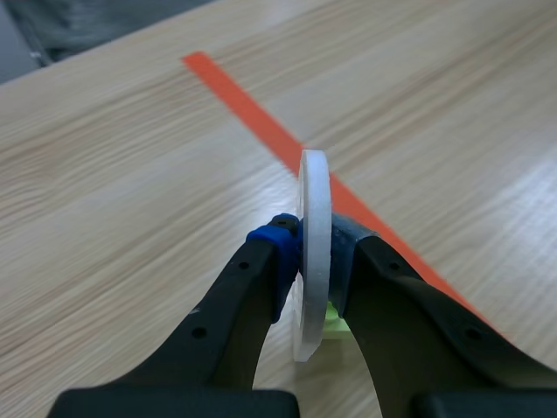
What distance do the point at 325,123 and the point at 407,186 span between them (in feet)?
0.24

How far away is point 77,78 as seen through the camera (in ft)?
0.92

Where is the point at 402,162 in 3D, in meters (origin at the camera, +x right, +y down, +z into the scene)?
(0.080, -0.030, 0.222)

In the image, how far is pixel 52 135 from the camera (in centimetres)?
24.7

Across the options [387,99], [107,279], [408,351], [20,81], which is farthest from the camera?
[20,81]

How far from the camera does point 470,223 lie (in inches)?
7.71

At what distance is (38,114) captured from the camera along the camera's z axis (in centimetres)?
25.9

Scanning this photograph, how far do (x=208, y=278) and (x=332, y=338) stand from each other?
71mm

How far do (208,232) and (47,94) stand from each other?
0.19 meters

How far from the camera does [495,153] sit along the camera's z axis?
8.80 inches

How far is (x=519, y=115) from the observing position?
0.794 feet

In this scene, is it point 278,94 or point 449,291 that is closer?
point 449,291

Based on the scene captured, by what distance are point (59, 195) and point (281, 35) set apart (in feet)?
0.72

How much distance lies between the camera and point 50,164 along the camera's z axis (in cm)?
23.1

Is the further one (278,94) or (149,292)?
(278,94)

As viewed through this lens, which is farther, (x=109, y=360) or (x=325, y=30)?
(x=325, y=30)

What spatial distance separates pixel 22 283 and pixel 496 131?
30.8 cm

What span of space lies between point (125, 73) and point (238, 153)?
0.13 metres

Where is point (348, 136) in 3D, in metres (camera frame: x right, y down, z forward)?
(0.048, -0.049, 0.236)

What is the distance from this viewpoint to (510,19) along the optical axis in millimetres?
308

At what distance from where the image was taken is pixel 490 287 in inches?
6.87

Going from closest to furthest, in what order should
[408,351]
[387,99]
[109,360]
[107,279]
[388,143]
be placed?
[408,351]
[109,360]
[107,279]
[388,143]
[387,99]

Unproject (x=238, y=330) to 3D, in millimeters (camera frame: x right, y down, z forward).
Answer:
(-11, 32, 90)
